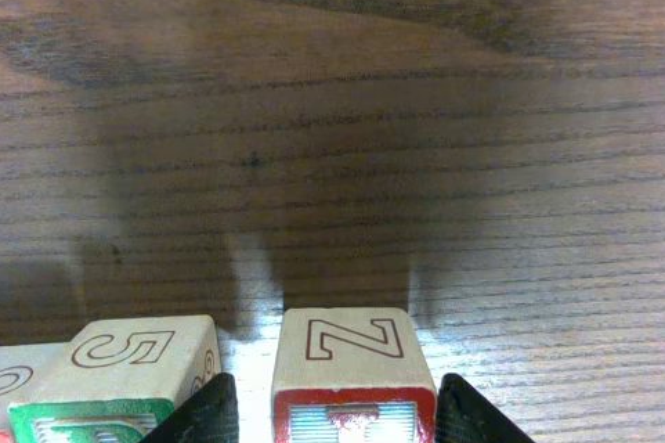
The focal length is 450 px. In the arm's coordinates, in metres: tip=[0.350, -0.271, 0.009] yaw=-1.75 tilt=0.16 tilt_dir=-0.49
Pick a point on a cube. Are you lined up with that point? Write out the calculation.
Cube: at (354, 392)
Going straight down, the gripper lands at: (327, 400)
Error right in the picture ≈ 0.005 m
Error up in the picture ≈ 0.009 m
Picture right, in the arm's axes = (cos(yaw), sin(yaw)) = (cos(-1.75), sin(-1.75)) = (-0.178, -0.984)
Picture up, in the arm's axes = (-sin(yaw), cos(yaw)) = (0.984, -0.178)
Move = error right · picture right + error up · picture up = 0.005 · (-0.178, -0.984) + 0.009 · (0.984, -0.178) = (0.008, -0.007) m
New position = tip + move = (0.350, -0.271) + (0.008, -0.007) = (0.358, -0.278) m
Length of the move = √(0.008² + (-0.007)²) = 0.011 m
Lined up (within 0.02 m)? 0.011 < 0.02, so yes
